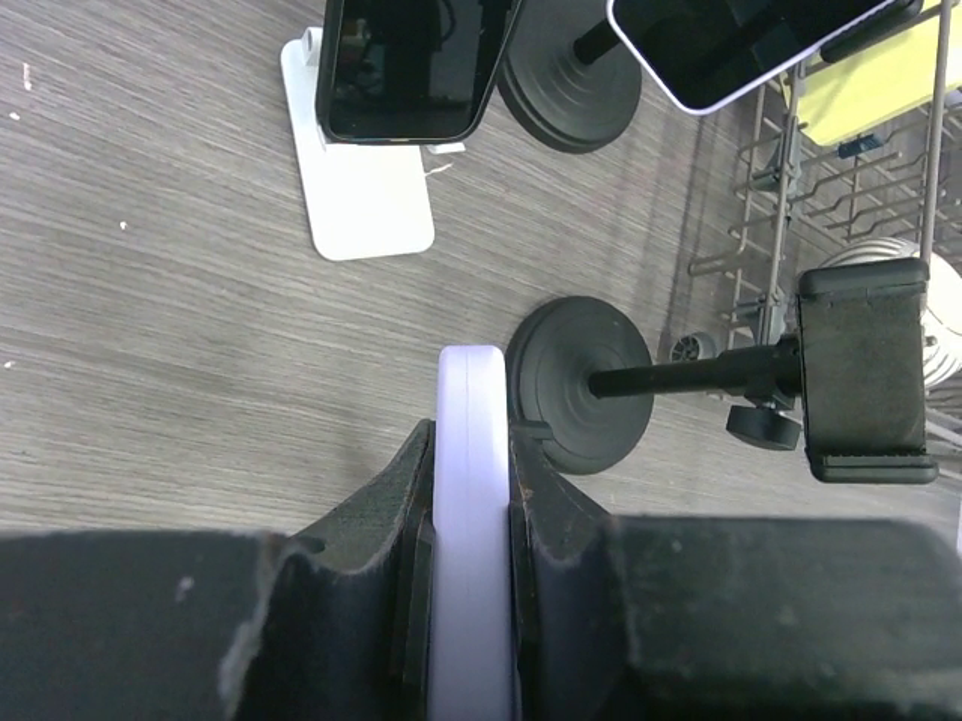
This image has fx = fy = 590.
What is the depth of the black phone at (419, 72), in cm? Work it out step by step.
Actual span: about 7.4 cm
Edges: (319, 72), (495, 72)
Span in pixels = 495 - 319 = 176 px
Depth = focal length * actual span / span in pixels = 590 * 7.4 / 176 = 24.8 cm
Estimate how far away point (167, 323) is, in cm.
26.4
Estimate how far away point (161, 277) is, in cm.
26.3
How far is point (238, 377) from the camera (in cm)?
27.8
